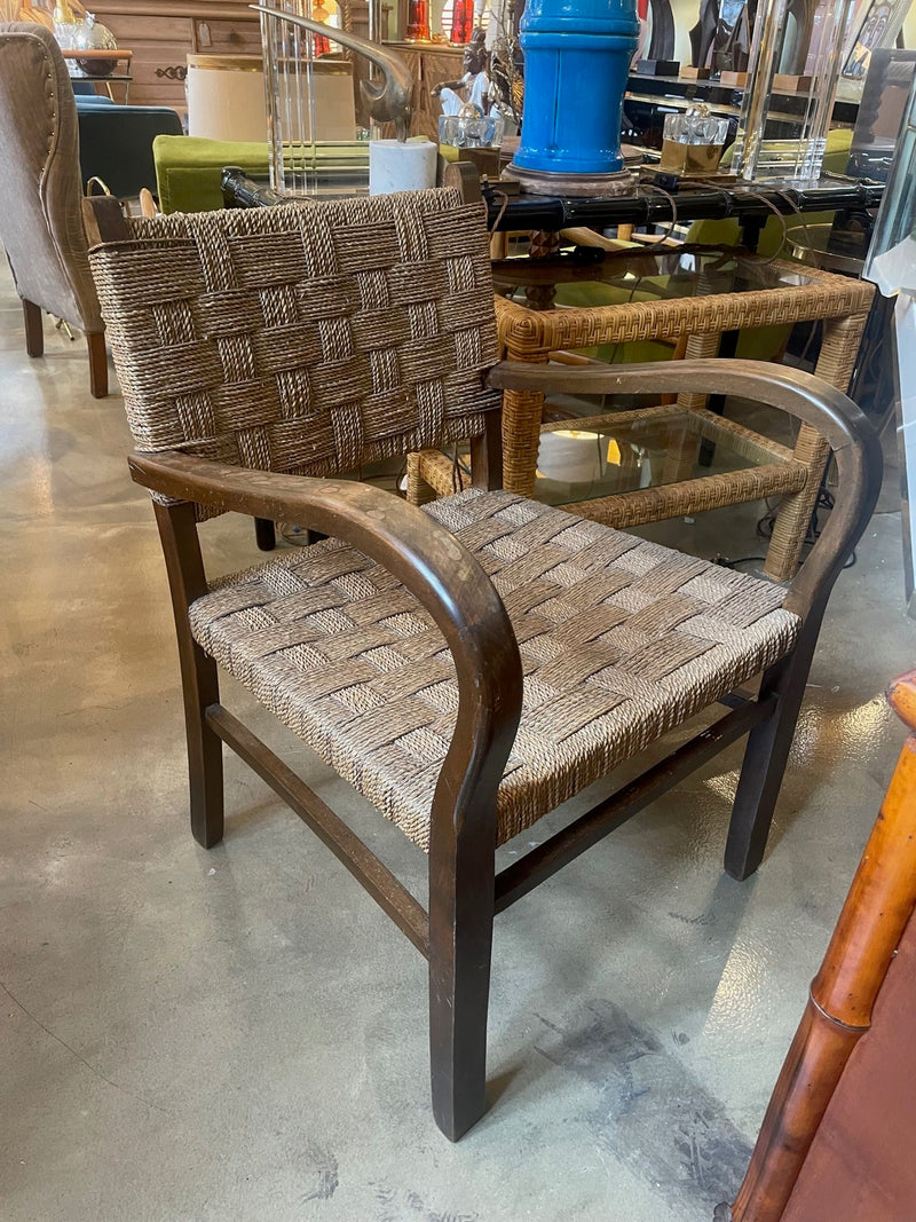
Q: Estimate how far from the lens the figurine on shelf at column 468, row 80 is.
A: 2458 millimetres.
